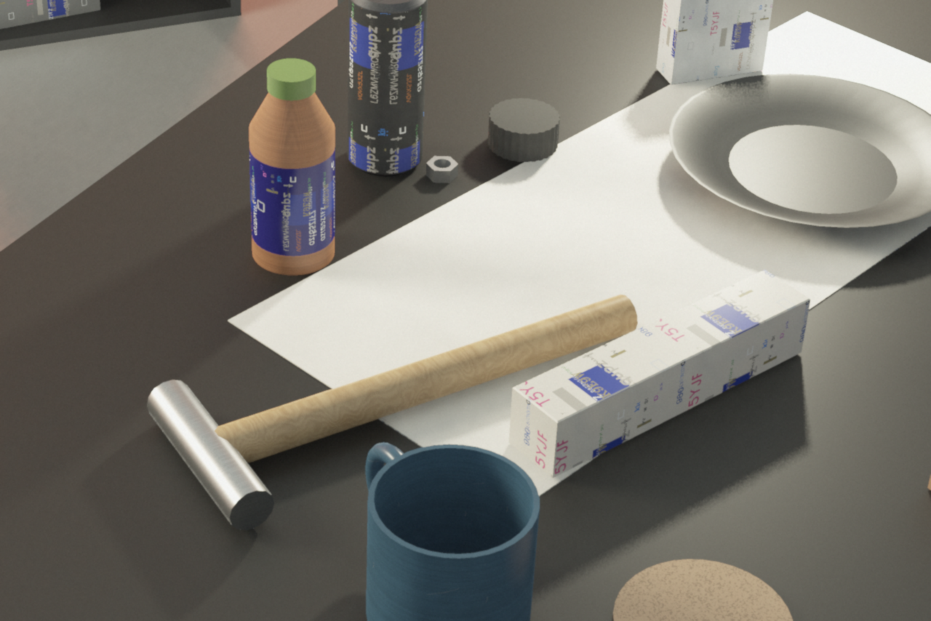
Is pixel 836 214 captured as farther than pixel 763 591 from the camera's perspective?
Yes

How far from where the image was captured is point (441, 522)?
105.4cm

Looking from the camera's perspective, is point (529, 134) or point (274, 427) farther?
point (529, 134)

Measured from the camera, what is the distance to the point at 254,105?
145.4 centimetres

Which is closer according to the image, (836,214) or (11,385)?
(11,385)

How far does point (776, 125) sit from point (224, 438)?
54.4 centimetres

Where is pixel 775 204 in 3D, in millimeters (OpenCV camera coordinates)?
(214, -73, 1363)

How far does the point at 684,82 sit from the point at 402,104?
0.266 m

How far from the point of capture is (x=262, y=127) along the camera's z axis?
1.230 metres

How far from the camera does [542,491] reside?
43.96 inches

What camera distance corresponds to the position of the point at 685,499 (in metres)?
1.117

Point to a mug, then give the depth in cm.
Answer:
(452, 520), 105.4 cm

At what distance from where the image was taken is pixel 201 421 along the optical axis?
111.3cm

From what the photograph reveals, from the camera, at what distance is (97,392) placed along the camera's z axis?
1174 millimetres

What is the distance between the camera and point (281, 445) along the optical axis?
1.121 m

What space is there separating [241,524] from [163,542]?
4.3 cm

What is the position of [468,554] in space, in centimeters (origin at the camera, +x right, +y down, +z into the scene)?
(0.2, 11.8, 95.9)

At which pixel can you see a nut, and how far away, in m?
[441, 169], 1.373 m

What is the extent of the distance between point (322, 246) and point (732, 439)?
0.980 ft
